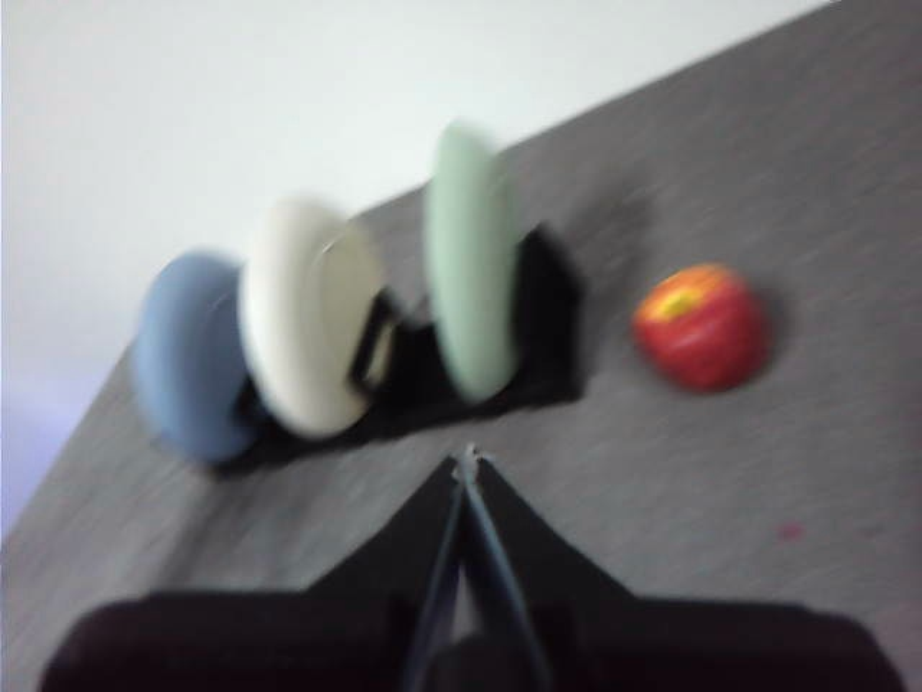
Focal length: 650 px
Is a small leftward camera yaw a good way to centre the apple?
no
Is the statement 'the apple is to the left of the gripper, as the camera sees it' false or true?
false
